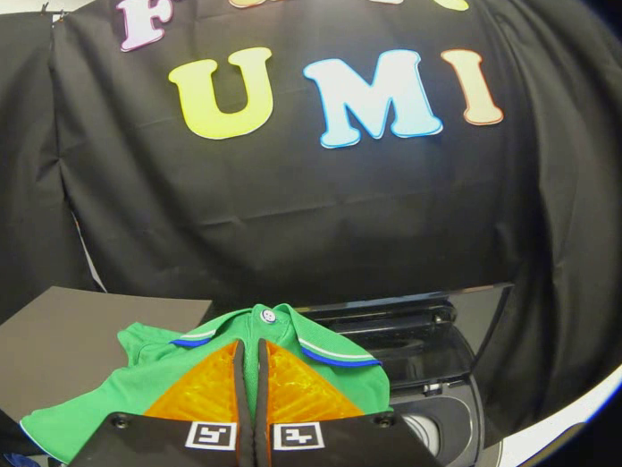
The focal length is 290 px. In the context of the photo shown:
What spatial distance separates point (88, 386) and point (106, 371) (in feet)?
0.101

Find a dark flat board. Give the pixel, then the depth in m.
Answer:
(71,345), 0.255 m

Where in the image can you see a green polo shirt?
(143, 390)

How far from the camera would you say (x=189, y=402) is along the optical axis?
0.075 metres

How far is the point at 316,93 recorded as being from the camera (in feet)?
2.496

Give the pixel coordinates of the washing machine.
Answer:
[447,430]

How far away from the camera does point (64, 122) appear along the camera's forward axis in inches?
25.81

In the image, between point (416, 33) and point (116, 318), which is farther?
point (416, 33)

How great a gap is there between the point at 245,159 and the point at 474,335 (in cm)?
77.6

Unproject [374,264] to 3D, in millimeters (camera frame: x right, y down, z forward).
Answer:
(204, 112, 922)

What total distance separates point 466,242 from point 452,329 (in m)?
0.675

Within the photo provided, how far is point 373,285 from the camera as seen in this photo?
3.123ft

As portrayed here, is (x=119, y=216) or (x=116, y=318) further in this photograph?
(x=119, y=216)

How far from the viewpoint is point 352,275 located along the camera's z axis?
93.9 centimetres

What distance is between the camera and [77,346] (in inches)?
10.05

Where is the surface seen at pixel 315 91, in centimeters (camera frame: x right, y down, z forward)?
(2.8, -46.8, 75.9)

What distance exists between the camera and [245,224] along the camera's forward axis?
0.899m

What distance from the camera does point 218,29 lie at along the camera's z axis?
68.5 cm

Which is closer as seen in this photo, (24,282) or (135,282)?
(24,282)

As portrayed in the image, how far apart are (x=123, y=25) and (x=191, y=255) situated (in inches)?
40.32
